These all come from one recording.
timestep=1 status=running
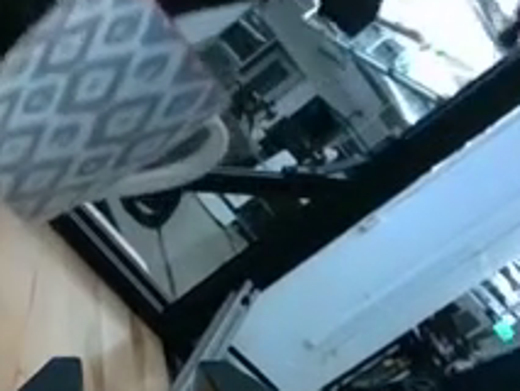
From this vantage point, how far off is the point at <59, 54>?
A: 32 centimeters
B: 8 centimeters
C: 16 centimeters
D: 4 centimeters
A
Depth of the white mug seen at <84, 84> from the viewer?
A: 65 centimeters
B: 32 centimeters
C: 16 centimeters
B
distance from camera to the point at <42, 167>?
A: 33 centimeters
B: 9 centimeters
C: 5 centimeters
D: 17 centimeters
A
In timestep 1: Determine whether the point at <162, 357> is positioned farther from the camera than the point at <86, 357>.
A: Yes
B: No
A
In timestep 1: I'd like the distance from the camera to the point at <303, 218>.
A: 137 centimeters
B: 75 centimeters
B
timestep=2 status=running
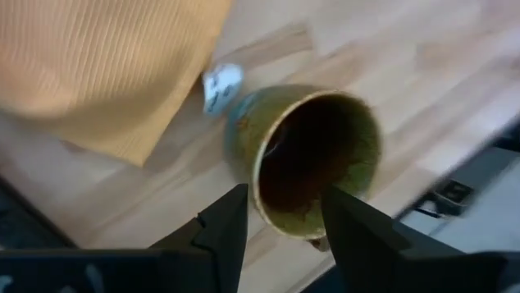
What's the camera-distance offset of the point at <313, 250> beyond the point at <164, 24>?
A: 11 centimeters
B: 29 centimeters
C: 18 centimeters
C
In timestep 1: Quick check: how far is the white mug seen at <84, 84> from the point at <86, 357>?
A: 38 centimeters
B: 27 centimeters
B
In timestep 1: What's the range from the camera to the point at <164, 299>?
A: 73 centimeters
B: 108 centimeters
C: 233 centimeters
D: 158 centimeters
A
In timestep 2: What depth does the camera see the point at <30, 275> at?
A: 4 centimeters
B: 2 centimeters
A
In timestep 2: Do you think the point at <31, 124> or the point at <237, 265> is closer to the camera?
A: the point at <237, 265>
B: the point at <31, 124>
A
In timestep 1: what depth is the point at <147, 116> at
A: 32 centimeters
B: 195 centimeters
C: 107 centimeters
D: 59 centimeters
A
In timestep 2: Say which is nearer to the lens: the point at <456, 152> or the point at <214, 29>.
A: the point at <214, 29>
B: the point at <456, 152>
A
